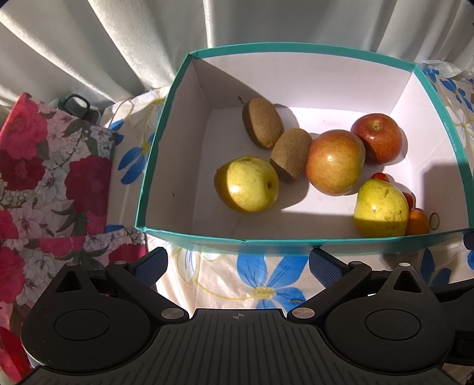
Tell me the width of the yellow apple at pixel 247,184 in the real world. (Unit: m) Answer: 0.060 metres
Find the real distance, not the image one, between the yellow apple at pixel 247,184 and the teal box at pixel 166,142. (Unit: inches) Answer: 3.3 inches
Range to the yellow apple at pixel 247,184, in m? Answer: 0.201 metres
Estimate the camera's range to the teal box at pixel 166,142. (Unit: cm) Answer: 19.0 centimetres
